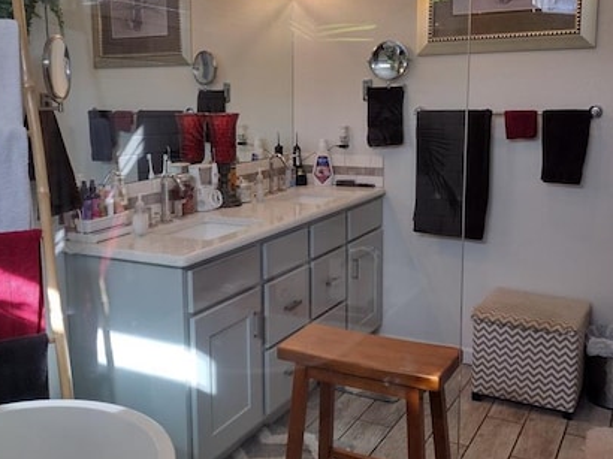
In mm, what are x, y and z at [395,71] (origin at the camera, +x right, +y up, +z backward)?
(435, 781, -3525)

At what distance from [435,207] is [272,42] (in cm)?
118

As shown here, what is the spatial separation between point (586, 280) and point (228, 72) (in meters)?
1.96

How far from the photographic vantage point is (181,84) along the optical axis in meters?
3.02

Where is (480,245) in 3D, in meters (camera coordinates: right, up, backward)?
(0.87, -0.08, -3.69)

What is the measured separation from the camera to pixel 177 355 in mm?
2394

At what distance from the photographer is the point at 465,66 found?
341 centimetres

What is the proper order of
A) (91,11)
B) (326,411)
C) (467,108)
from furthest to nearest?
(467,108)
(91,11)
(326,411)

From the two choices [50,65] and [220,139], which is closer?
[50,65]

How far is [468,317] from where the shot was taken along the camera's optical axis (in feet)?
12.1

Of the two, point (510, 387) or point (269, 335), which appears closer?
point (269, 335)

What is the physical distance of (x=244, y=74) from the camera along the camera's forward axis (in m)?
3.41

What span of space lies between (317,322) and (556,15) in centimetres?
180

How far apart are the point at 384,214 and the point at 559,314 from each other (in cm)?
88

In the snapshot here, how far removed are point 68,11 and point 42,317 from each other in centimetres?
116

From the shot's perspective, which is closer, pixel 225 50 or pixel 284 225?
pixel 284 225

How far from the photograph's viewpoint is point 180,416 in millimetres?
2431

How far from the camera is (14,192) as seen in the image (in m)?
2.10

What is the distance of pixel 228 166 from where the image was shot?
3235mm

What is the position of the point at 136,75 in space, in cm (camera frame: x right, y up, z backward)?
(-69, 62, -281)

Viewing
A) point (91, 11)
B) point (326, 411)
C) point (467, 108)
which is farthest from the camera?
point (467, 108)

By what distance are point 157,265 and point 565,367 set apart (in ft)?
6.09

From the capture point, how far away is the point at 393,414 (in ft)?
8.59
